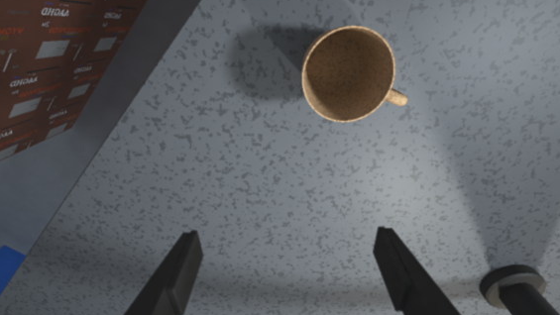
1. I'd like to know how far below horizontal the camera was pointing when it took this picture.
~63 degrees
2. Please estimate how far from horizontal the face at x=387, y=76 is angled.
~89 degrees
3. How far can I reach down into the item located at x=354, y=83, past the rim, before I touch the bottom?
~7.7 centimetres
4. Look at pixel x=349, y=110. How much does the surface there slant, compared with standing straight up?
~2 degrees
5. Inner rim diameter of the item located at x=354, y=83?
~7.1 centimetres
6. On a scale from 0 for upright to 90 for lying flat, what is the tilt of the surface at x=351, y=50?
~90 degrees
